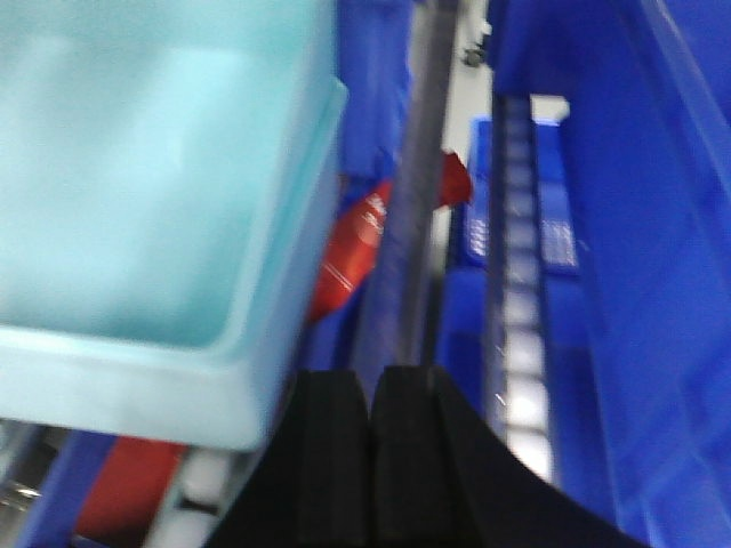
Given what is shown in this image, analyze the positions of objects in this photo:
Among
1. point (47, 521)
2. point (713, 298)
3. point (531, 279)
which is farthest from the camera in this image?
point (531, 279)

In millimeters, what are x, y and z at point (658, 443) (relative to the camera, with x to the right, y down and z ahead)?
(139, 89, 270)

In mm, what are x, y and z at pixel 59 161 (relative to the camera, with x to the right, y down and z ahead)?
(-187, -58, 349)

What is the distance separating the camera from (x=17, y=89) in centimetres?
36.9

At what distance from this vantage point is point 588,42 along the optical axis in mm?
476

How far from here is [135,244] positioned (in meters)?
0.33

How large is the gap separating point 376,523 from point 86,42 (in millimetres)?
401

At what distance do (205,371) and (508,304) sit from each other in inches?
9.50

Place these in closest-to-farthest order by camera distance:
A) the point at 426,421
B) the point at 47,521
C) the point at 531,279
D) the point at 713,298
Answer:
the point at 426,421 < the point at 713,298 < the point at 47,521 < the point at 531,279

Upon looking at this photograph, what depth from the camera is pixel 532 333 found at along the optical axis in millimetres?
384

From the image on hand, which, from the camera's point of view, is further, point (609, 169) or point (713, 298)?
point (609, 169)

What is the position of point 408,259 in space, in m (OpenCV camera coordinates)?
(0.030, 0.002, 0.396)

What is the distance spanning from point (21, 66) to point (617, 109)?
40.0 centimetres

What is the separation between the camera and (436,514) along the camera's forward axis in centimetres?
7.6

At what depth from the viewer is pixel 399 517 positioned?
0.249 feet

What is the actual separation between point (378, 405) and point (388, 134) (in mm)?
395

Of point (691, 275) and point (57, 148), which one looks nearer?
point (691, 275)

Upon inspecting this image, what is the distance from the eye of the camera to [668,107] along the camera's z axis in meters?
0.30

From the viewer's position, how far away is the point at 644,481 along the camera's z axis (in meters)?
0.28

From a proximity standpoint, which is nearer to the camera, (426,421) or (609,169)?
(426,421)

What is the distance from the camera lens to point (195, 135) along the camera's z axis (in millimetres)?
355

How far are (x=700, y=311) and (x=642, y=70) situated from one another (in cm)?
17.0

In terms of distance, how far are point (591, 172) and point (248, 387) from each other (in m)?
0.31
